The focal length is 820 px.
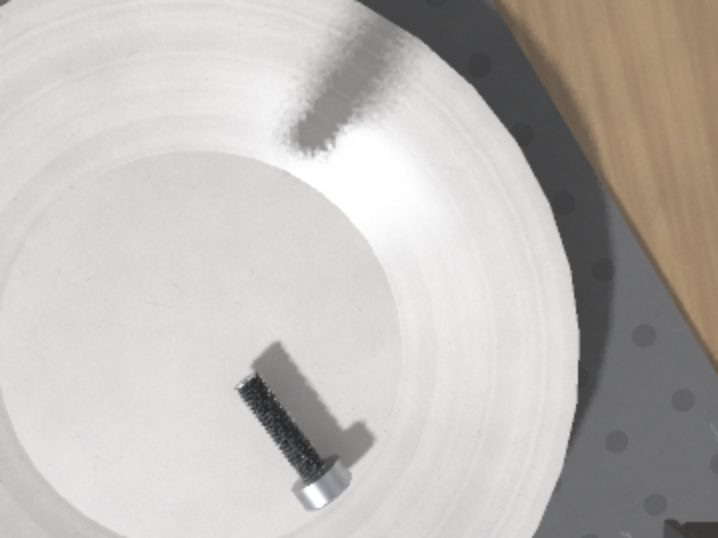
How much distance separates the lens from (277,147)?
8.34 inches

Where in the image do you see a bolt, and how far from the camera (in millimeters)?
(297, 447), 207 millimeters

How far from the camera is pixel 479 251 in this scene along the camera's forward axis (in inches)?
8.17

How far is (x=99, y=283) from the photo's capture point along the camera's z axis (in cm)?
21.2

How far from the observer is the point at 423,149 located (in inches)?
8.07

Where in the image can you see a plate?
(125, 311)

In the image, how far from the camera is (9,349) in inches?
8.34

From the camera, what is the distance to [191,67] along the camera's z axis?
0.666 feet

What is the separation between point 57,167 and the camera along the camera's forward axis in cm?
20.8

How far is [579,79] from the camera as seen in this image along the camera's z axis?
0.225m

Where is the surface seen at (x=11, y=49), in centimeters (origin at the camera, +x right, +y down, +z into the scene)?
(-8.2, -5.2, 19.3)
